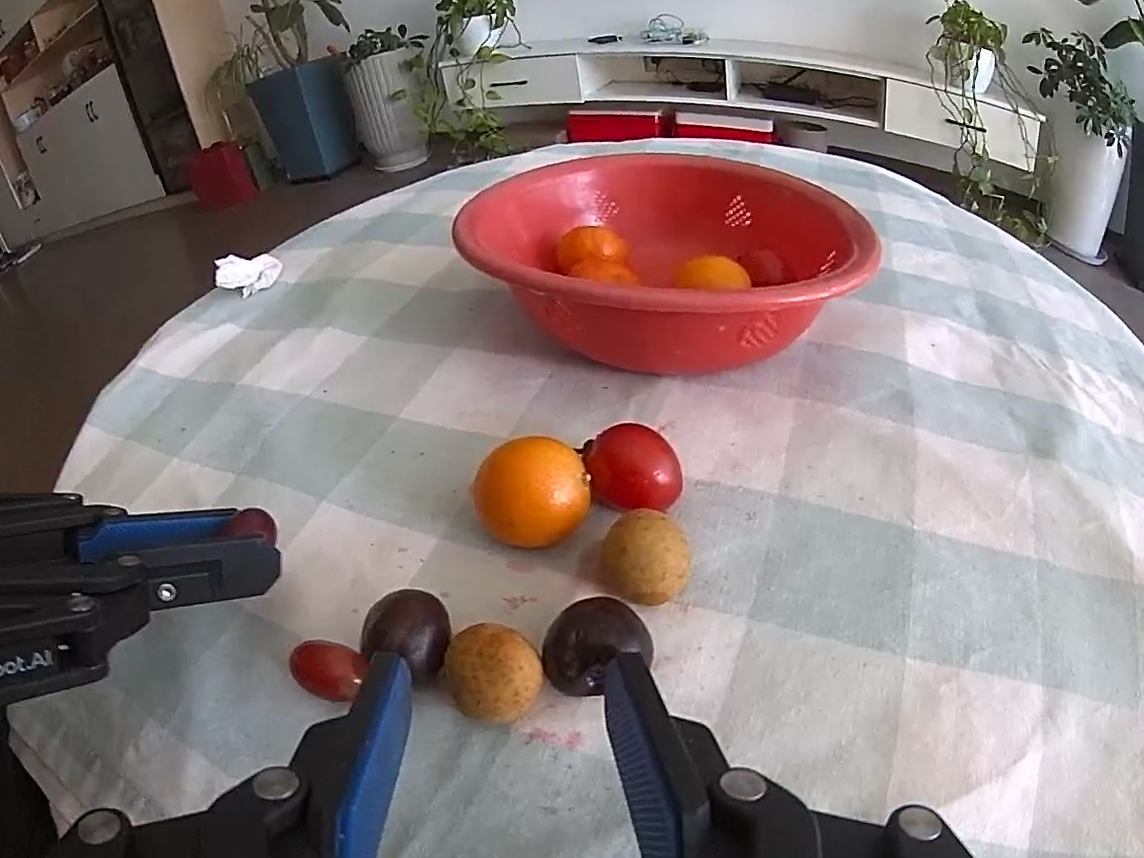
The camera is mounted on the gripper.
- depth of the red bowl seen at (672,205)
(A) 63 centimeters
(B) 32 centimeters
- B
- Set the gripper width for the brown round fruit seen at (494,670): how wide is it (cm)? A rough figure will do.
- 3 centimeters
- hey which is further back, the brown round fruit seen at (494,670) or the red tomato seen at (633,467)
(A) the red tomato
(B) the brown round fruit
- A
